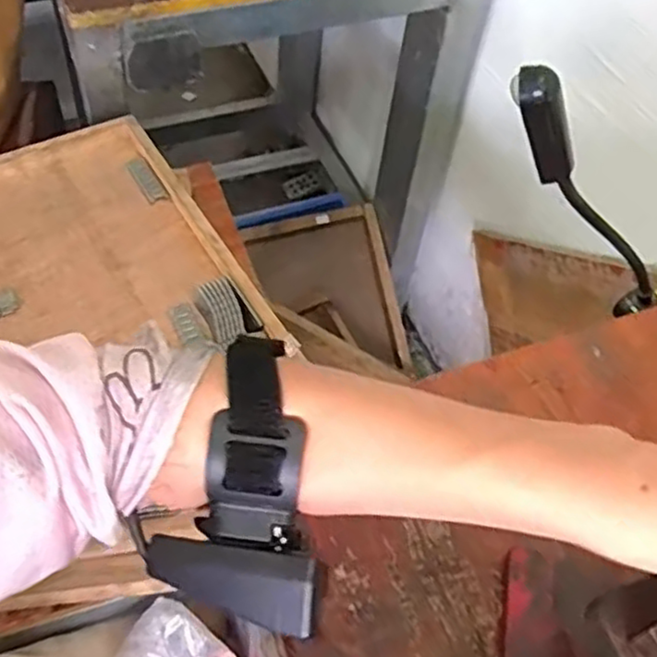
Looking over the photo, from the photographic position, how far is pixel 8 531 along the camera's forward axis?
0.237 m

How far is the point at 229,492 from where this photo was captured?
269 mm

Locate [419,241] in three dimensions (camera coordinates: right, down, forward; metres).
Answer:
(0.152, -0.146, 1.203)

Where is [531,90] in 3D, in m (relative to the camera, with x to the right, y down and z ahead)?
(0.091, -0.107, 0.324)

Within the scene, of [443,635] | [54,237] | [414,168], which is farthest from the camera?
[414,168]

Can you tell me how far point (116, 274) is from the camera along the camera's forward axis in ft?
2.117

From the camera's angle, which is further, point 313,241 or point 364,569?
point 313,241

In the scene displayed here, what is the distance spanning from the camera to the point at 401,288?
4.346 ft

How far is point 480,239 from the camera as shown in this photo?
3.391ft

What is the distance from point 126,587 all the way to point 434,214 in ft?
2.586

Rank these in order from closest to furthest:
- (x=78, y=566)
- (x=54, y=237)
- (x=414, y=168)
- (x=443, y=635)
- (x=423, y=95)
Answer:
1. (x=443, y=635)
2. (x=78, y=566)
3. (x=54, y=237)
4. (x=423, y=95)
5. (x=414, y=168)

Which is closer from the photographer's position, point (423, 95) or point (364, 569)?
point (364, 569)

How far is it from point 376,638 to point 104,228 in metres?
0.479

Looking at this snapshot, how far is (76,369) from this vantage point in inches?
10.10

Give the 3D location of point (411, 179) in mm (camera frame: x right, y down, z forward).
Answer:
(127, -231, 1105)

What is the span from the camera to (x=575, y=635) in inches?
14.59

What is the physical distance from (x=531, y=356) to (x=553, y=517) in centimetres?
22.3

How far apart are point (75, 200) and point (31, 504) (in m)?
0.531

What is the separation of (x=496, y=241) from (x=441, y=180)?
0.557 ft

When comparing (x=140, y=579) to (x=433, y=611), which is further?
(x=140, y=579)

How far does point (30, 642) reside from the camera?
59.3 cm

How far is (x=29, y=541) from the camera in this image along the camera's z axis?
0.241 meters

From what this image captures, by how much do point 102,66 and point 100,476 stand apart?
61.1 cm
